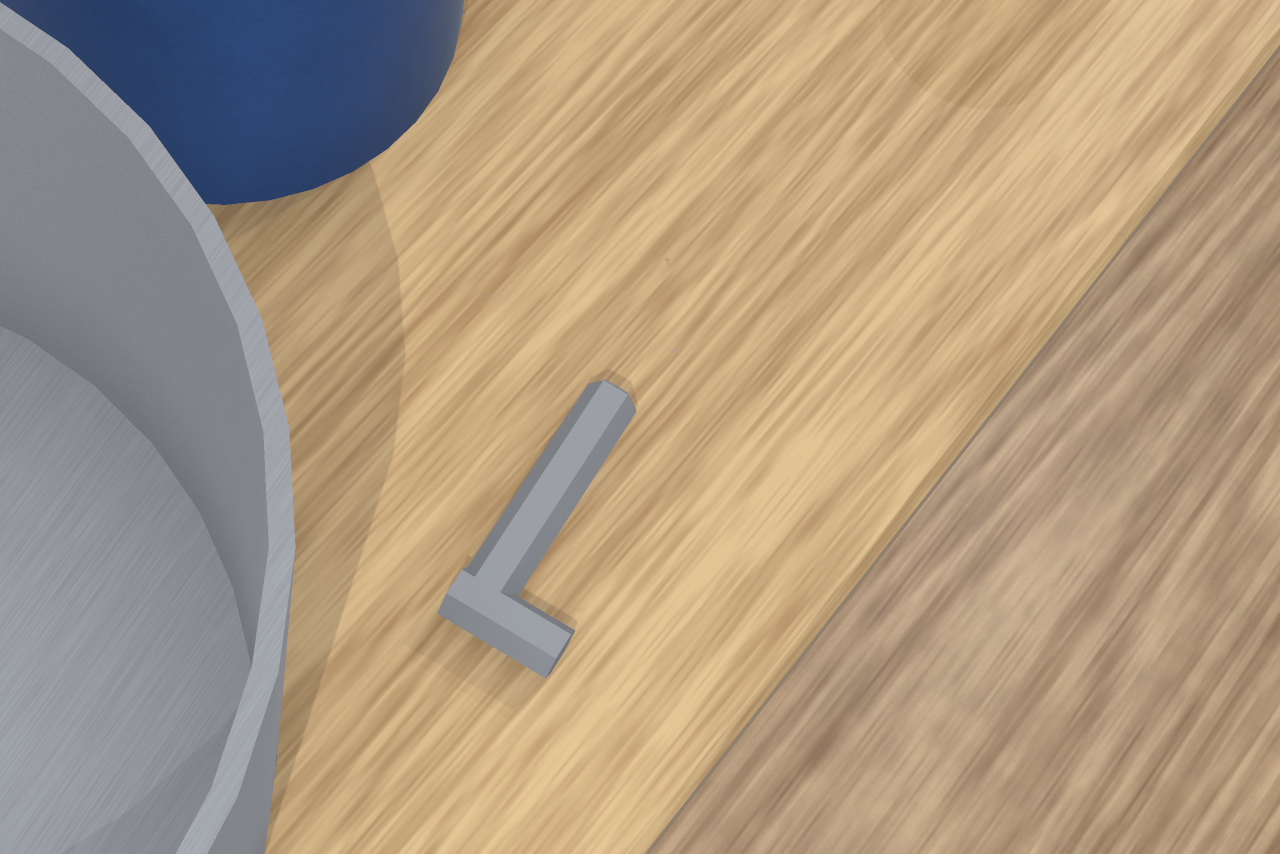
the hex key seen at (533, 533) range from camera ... 34.9cm.
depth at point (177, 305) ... 29.0cm.
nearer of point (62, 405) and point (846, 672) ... Point (62, 405).
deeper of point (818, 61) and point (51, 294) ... Point (818, 61).
